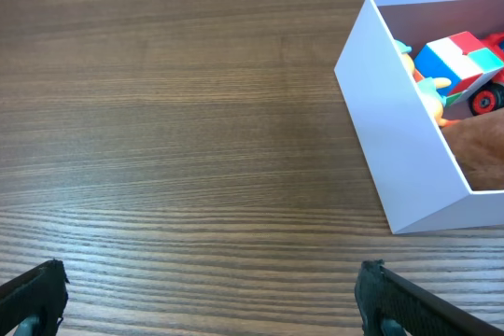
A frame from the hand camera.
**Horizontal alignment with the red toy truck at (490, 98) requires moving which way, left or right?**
Right for the red toy truck at (490, 98).

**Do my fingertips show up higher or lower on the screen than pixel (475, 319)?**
In the picture, the fingertips appear higher than pixel (475, 319).

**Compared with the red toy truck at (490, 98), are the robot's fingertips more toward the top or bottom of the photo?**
The robot's fingertips are nearer the bottom of the photo than the red toy truck at (490, 98).

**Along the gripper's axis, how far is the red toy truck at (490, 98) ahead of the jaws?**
It's 217 millimetres.

